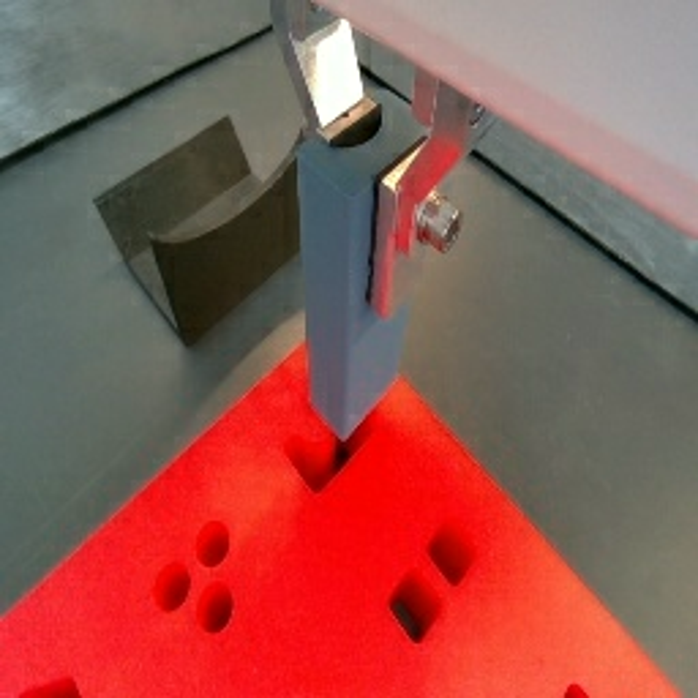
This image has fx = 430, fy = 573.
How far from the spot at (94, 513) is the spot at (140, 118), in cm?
29.6

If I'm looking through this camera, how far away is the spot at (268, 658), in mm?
167

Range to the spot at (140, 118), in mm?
408

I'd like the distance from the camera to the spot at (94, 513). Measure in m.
0.239

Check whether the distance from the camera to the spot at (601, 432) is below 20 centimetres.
no

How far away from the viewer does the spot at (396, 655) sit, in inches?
6.7

